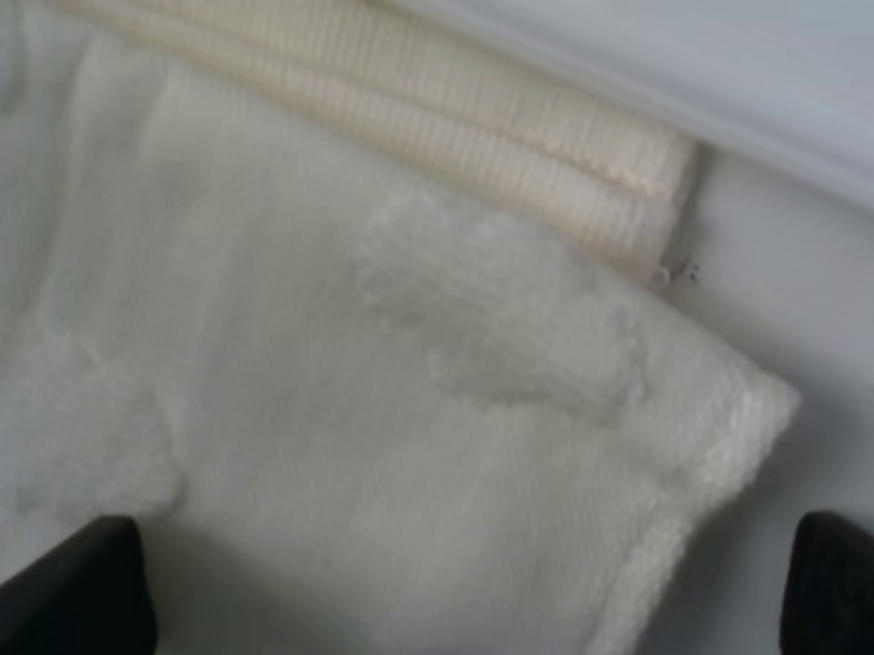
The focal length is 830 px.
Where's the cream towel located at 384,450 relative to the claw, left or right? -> The cream towel located at 384,450 lies to the gripper's left.
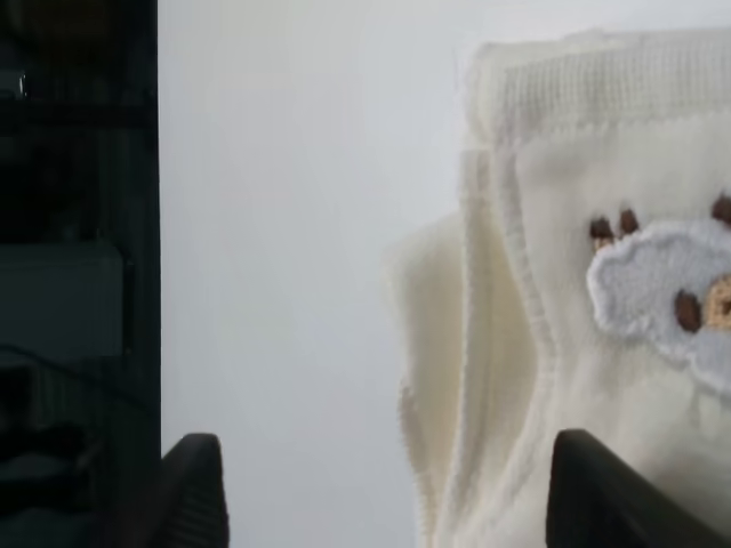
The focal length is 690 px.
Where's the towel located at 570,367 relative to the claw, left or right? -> The towel located at 570,367 lies to the gripper's right.
